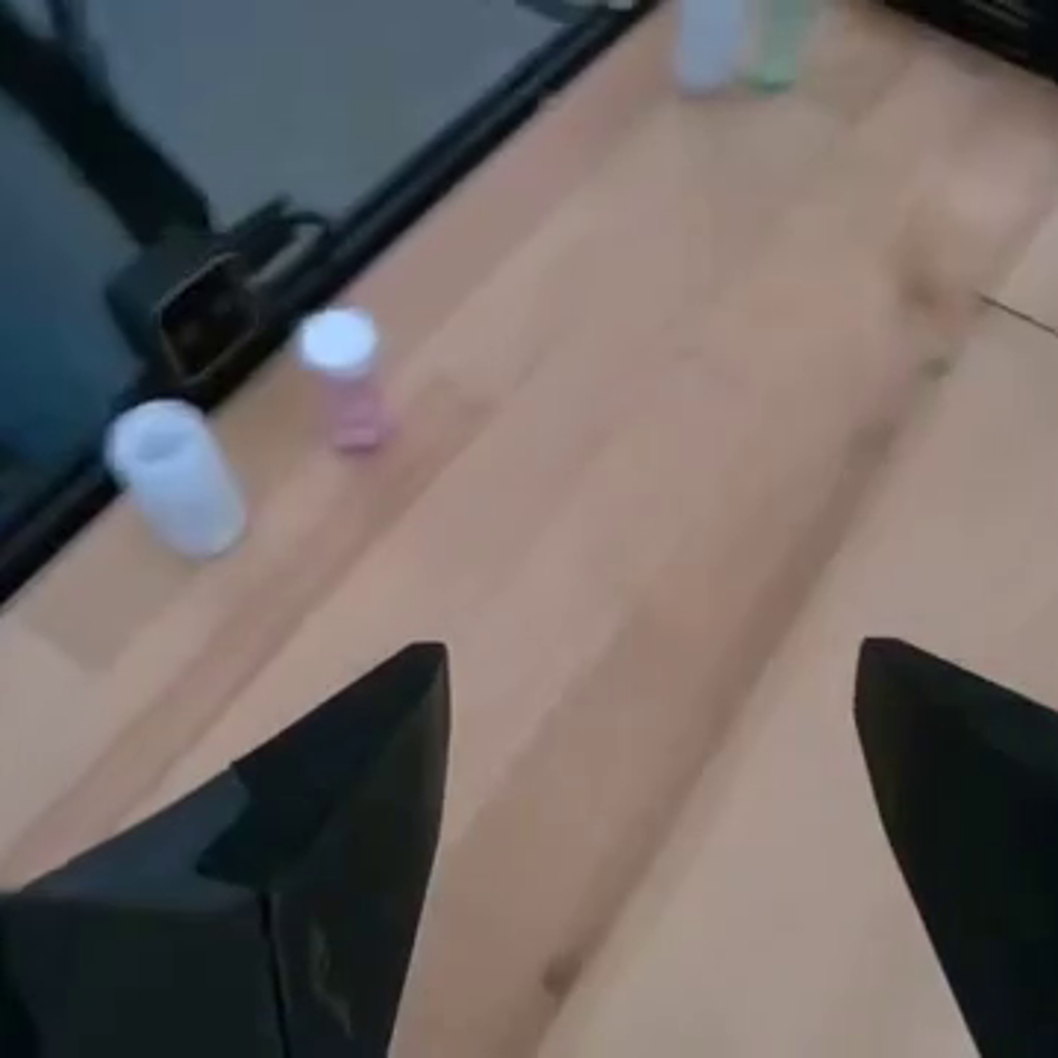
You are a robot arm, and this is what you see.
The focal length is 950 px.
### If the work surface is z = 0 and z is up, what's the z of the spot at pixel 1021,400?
0.044m

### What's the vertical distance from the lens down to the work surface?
0.335m

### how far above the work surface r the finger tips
0.231m

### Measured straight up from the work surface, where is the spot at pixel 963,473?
0.045m

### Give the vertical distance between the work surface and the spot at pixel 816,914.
0.045m

